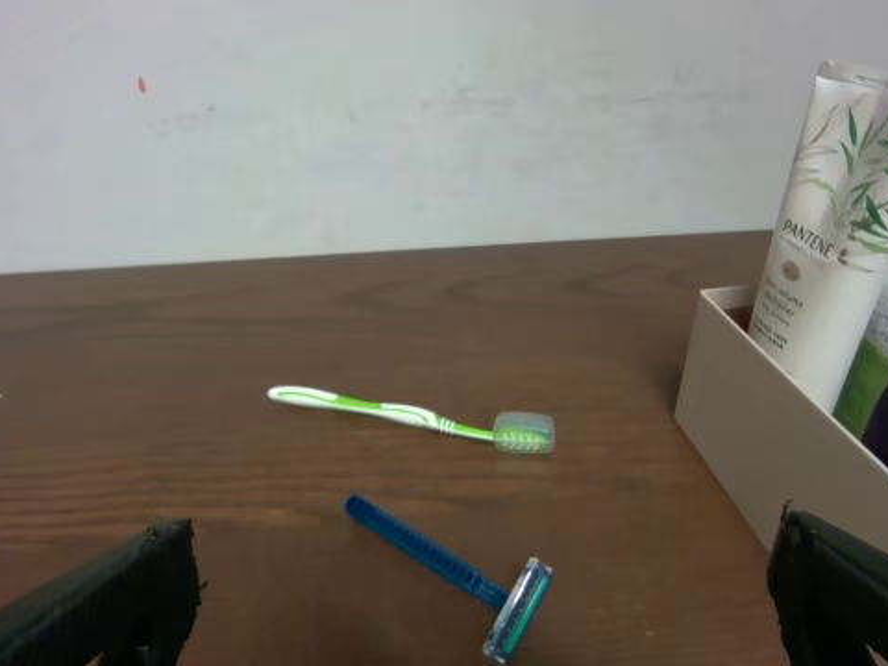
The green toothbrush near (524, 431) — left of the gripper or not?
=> no
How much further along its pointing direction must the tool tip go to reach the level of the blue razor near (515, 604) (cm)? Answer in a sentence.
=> Moving straight along its axis, the tool tip reaches the level of the blue razor near (515, 604) after 11.0 cm.
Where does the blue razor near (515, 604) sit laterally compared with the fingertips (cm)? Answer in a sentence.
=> Relative to the jaws, the side-to-side position of the blue razor near (515, 604) is 1.9 cm to the right.
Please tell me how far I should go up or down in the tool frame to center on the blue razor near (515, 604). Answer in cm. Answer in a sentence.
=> For the arm to point straight at the blue razor near (515, 604), its up/down shift in gripper coordinates is 14.6 cm down.
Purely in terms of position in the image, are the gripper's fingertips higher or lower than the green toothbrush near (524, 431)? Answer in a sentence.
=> In the image, the gripper's fingertips appear lower than the green toothbrush near (524, 431).
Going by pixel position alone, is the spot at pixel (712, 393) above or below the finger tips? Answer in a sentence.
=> The spot at pixel (712, 393) appears above the finger tips in the image.
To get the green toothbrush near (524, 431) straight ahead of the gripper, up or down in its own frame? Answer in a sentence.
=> In gripper coordinates, the vertical direction toward the green toothbrush near (524, 431) is down.
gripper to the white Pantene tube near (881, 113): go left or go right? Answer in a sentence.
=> With the gripper as reference, the white Pantene tube near (881, 113) sits to the right.
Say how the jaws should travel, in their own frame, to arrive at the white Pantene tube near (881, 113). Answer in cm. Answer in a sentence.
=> In the tool frame, the offset from the fingertips to the white Pantene tube near (881, 113) is 16.1 cm to the right, 4.7 cm up and 17.8 cm forward.
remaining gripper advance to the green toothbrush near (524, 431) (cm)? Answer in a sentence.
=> To be level with the green toothbrush near (524, 431), the gripper must still advance 22.3 cm.
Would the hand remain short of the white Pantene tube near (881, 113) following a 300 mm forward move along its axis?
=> no
